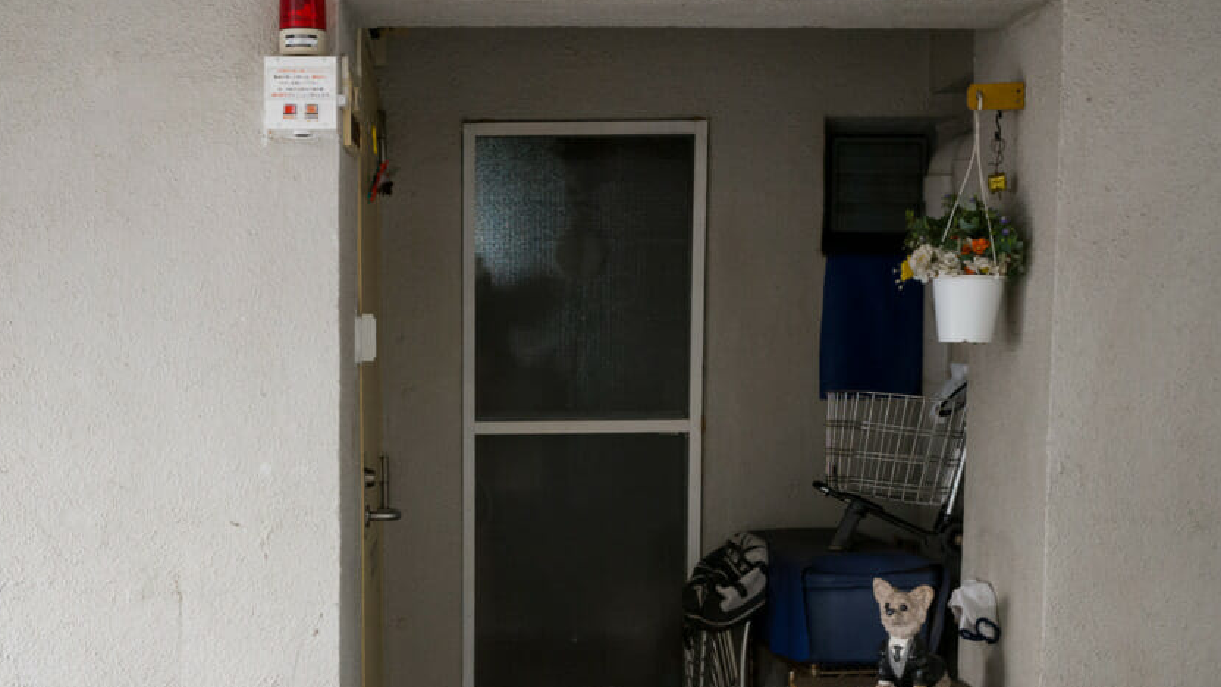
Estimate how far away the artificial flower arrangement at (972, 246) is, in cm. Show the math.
Edge pixels: (904, 243), (1026, 237)
Real size ≈ 26.4 cm
Size in pixels = √((1026 - 904)² + (243 - 237)²) = 122 px
Focal length ≈ 1520 px
Distance = focal length · real size / size in pixels = 1520 · 26.4 / 122 = 328.9 cm
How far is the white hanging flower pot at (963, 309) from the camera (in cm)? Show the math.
Edge pixels: (932, 296), (1004, 296)
Real size ≈ 15.5 cm
Size in pixels = 1004 - 932 = 72 px
Distance = focal length · real size / size in pixels = 1520 · 15.5 / 72 = 327.2 cm
